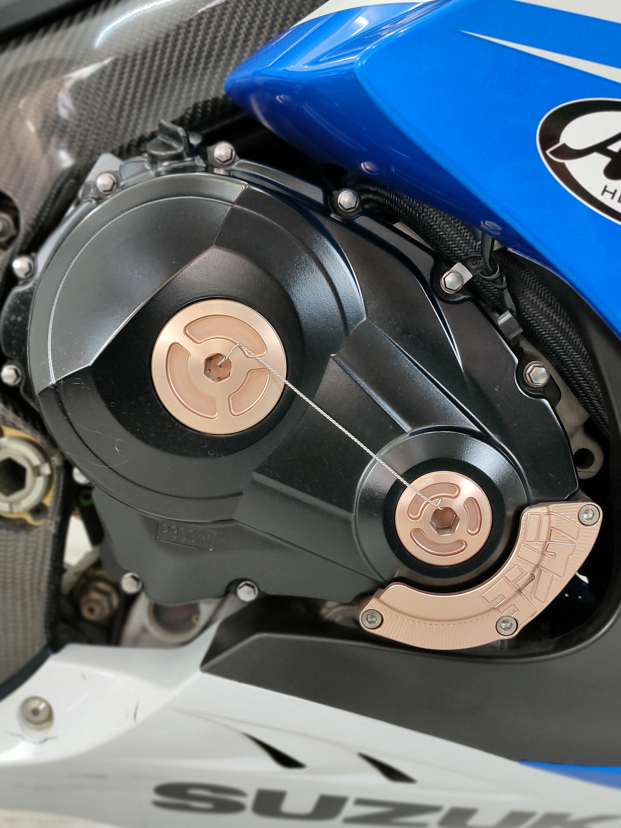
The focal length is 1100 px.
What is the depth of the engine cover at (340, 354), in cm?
51.5
